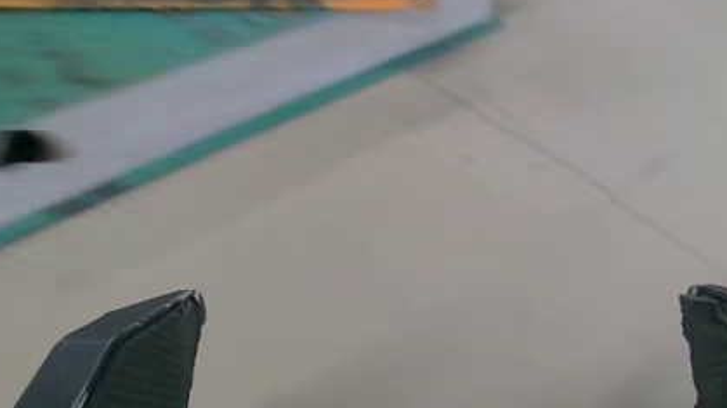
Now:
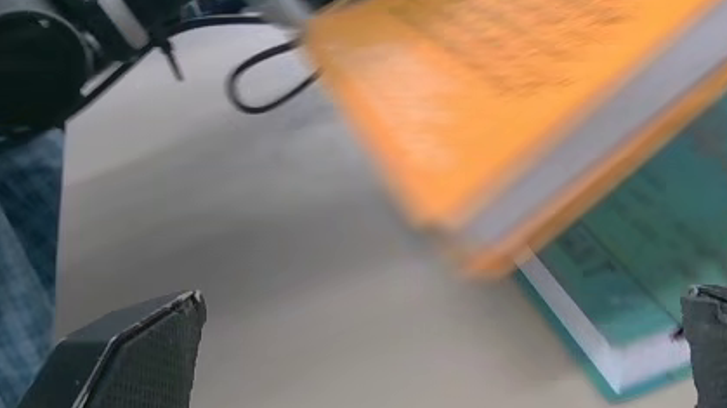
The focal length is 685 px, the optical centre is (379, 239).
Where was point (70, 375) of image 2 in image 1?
on the gripper
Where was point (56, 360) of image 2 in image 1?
on the gripper
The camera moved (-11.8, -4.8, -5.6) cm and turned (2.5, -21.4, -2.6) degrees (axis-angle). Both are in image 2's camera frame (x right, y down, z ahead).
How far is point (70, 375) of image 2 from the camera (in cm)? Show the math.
Match in image 1: it moves with the camera, so can't triangulate
Depth ≈ 7.1 cm
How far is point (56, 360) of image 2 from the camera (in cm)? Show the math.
Match in image 1: it moves with the camera, so can't triangulate
Depth ≈ 7.4 cm
